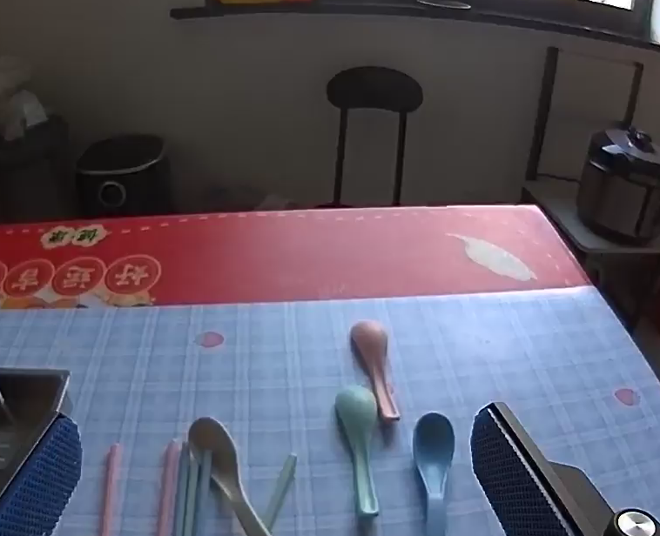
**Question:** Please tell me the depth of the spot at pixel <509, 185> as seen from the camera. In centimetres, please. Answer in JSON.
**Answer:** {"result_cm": 160}

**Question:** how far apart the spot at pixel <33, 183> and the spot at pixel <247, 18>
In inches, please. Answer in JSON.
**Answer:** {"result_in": 29}

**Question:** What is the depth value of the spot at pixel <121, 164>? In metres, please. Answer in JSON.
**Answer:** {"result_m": 1.21}

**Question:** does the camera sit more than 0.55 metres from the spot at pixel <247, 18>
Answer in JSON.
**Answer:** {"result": true}

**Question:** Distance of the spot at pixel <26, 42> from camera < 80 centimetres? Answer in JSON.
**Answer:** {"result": false}

